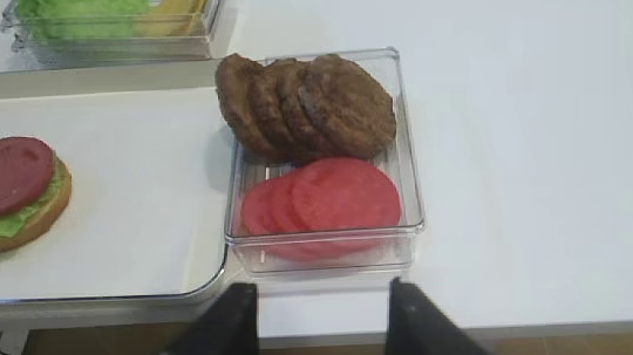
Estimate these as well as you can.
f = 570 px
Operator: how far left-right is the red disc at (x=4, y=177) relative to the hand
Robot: Left by 246 millimeters.
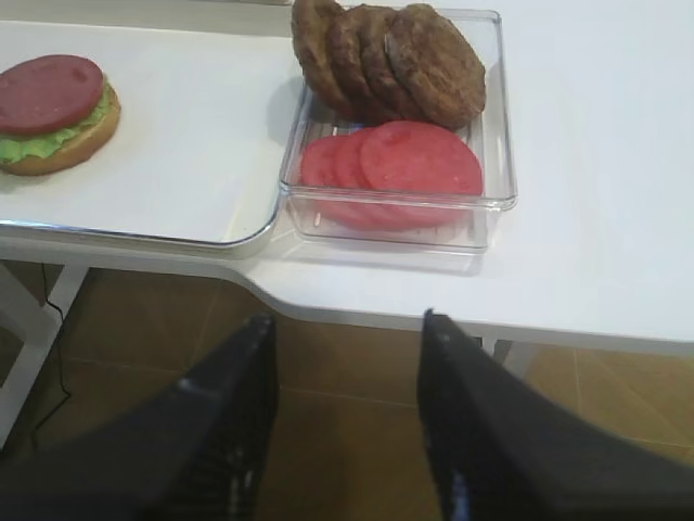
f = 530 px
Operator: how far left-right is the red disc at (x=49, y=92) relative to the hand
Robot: Left by 210 millimeters.
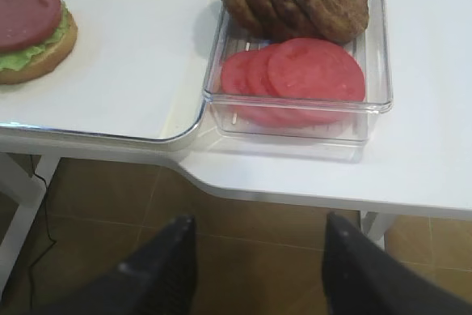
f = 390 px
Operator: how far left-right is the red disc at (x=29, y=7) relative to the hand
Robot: Left by 206 millimeters.
